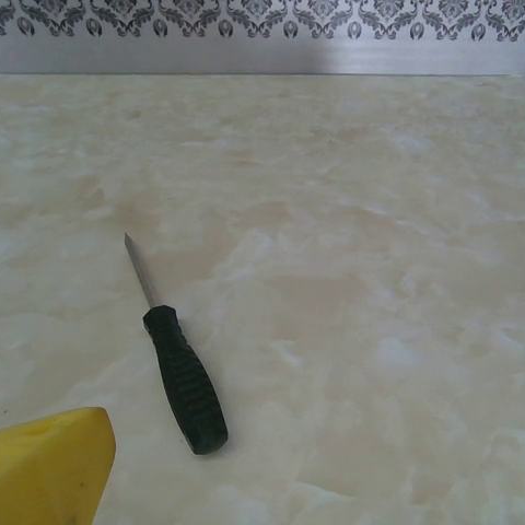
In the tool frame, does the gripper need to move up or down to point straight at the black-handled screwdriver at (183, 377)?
down
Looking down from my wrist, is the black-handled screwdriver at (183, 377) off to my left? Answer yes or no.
yes
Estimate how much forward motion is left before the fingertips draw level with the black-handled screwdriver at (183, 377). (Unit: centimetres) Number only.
7.0
